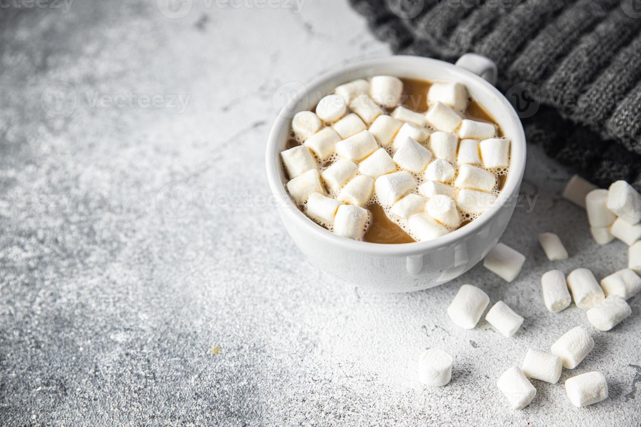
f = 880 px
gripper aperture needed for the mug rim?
Roughly 3.8 inches.
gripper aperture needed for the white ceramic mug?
Roughly 4.0 inches.
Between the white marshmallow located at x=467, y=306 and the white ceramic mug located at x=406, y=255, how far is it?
Roughly 2.0 inches.
